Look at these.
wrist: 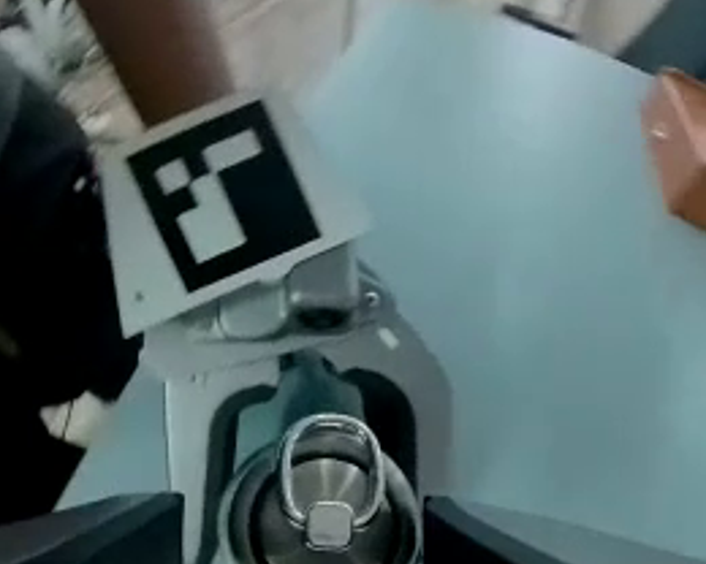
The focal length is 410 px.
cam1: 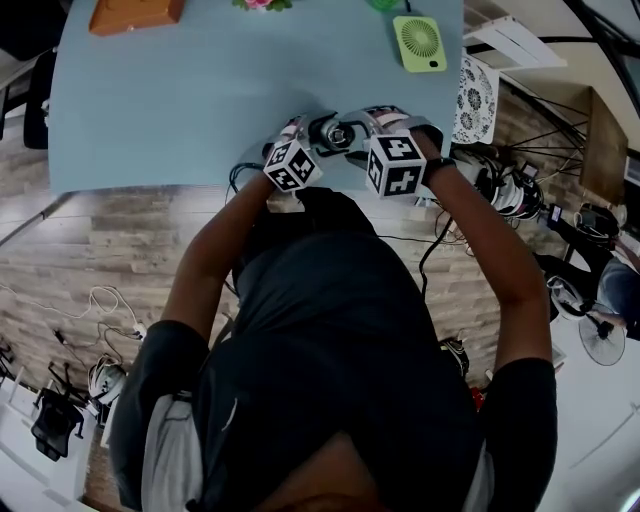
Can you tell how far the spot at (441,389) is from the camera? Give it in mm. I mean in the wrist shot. 161 mm
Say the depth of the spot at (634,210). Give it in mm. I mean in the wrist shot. 413 mm
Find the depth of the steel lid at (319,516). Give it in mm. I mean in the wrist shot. 95 mm
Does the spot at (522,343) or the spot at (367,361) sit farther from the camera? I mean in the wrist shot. the spot at (522,343)
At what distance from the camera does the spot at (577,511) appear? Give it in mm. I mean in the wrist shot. 233 mm
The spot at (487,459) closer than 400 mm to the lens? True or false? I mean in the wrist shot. true
